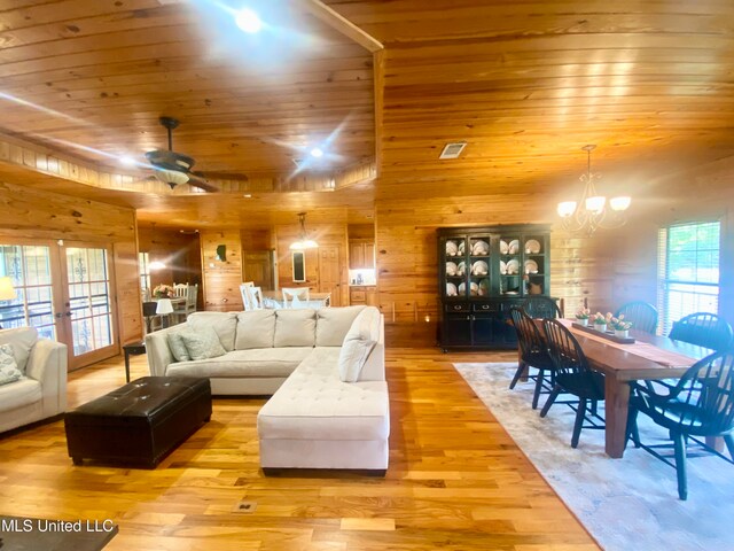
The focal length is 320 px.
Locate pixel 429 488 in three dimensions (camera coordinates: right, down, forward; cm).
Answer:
(41, 140, 211)

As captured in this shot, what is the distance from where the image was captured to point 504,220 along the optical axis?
5.39 m

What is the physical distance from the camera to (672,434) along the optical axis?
6.86ft

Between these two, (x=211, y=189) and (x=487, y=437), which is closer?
(x=487, y=437)

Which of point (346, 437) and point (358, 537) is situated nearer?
point (358, 537)

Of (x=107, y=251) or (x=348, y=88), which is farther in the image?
(x=107, y=251)

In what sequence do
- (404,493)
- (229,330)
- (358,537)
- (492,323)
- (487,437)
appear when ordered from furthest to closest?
(492,323) > (229,330) > (487,437) > (404,493) > (358,537)

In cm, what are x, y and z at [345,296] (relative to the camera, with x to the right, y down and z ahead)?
(-57, 57, 852)

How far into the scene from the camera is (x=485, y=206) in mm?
5355

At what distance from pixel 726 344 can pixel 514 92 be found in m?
2.83

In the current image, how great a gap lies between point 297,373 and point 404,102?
93.7 inches

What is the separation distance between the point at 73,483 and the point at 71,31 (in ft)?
9.16

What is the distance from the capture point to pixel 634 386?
237 cm

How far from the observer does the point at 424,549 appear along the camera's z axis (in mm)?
1670

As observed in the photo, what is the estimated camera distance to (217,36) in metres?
1.69

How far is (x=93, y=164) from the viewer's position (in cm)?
389

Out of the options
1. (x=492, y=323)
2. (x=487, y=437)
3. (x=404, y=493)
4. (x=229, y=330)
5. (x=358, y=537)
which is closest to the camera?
(x=358, y=537)

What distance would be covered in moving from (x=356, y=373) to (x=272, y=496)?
1027 mm

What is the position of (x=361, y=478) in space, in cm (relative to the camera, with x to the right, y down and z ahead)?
(-4, 140, 221)

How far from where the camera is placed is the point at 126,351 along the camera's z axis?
11.9ft

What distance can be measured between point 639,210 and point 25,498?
7.07 metres

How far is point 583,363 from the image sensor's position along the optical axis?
2.54 m

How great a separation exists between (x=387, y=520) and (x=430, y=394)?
1.82 metres
